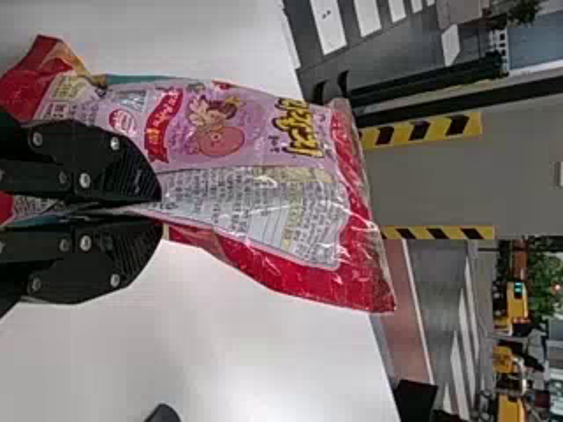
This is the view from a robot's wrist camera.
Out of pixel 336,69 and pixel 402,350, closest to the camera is pixel 336,69.
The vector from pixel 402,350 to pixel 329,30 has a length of 2.58 meters.
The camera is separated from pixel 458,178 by 2.08 meters.
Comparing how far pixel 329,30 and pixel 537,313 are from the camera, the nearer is pixel 329,30.
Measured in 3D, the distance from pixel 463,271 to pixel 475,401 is 2.75 meters.
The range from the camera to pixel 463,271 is 6.27 meters.
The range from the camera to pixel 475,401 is 7.07 meters.
